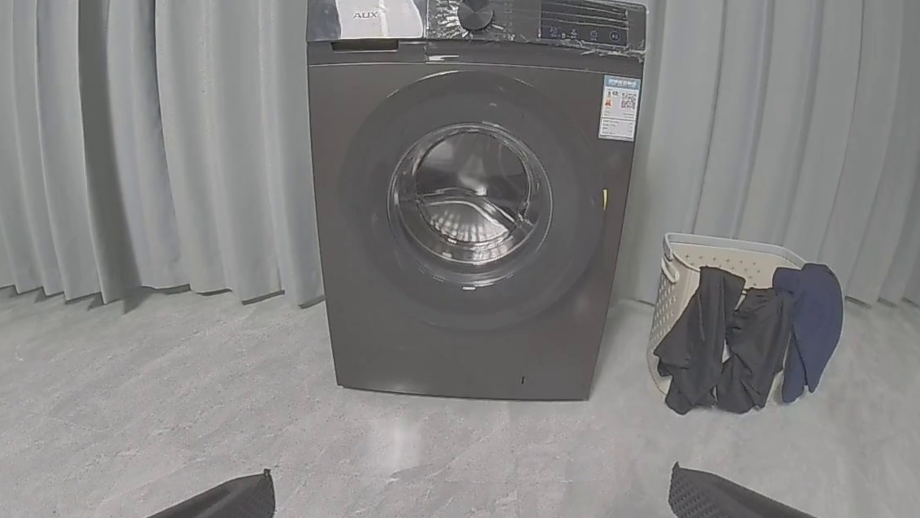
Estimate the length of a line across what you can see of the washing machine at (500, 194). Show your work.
True span ≈ 58.8 cm
Edges: (314, 187), (626, 200)
Span in pixels = √((626 - 314)² + (200 - 187)²) = 312 px
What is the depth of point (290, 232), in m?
1.218
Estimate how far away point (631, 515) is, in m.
0.666
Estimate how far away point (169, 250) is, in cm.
128.9
